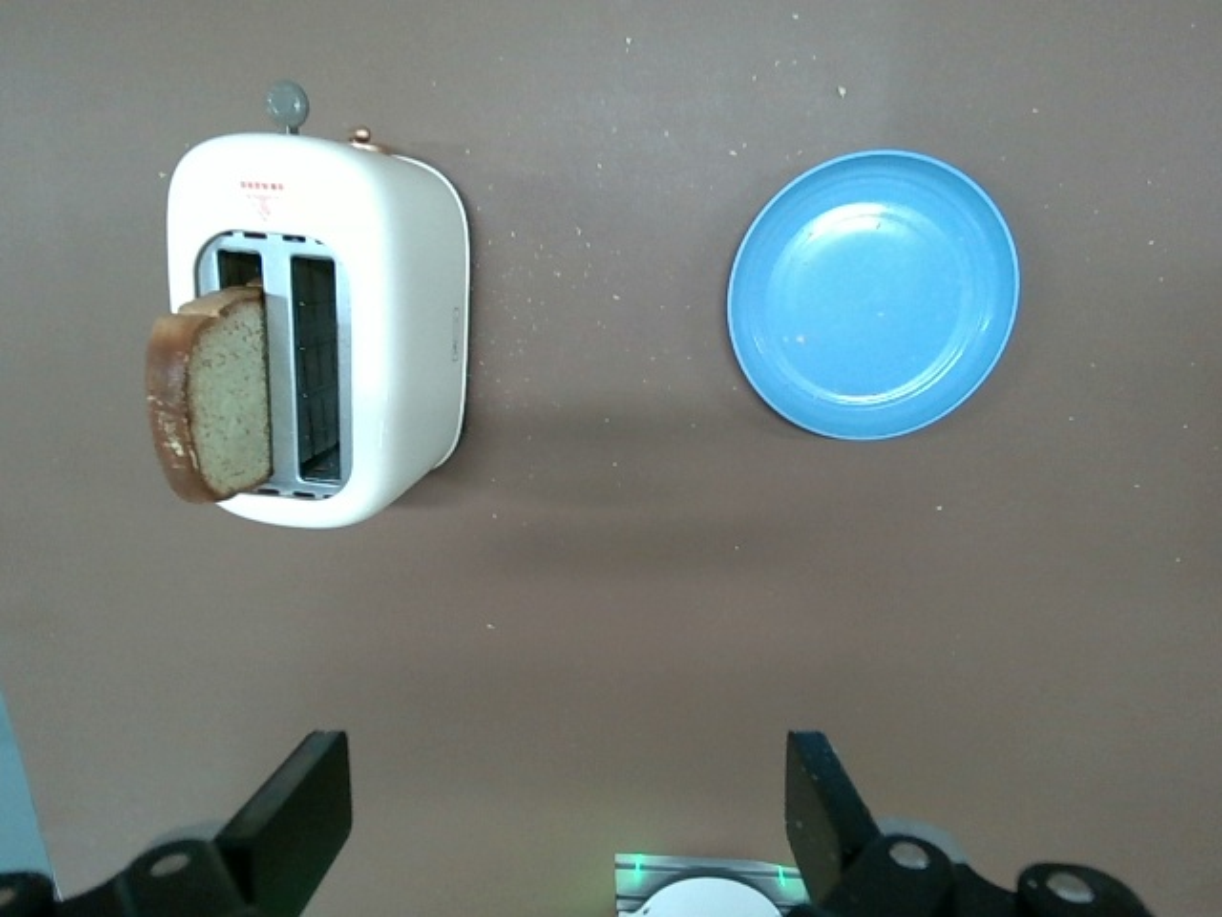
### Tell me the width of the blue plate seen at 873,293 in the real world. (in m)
~0.199 m

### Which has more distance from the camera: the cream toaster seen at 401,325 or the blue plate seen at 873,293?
the blue plate

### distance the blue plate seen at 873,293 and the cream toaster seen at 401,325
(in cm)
~32.7 cm

